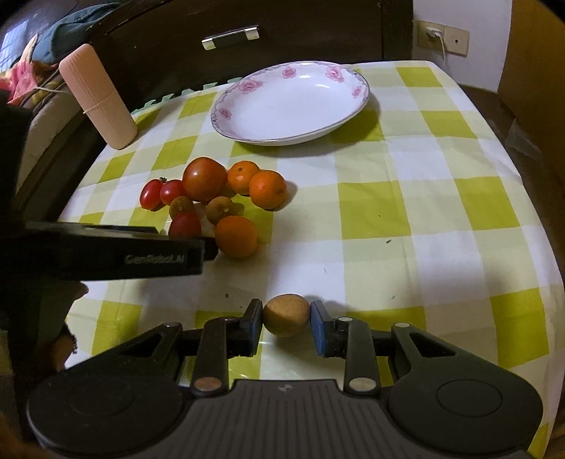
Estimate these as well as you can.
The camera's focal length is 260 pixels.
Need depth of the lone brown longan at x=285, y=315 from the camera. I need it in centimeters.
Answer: 13.4 cm
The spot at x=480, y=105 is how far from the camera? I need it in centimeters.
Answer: 62.0 cm
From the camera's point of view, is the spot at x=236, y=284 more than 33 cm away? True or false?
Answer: false
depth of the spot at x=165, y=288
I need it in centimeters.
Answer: 20.9 cm
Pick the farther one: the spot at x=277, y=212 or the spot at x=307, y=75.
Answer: the spot at x=307, y=75
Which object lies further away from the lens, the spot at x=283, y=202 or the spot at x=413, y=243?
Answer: the spot at x=283, y=202
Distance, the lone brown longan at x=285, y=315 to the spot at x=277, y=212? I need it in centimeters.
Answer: 11.3 cm
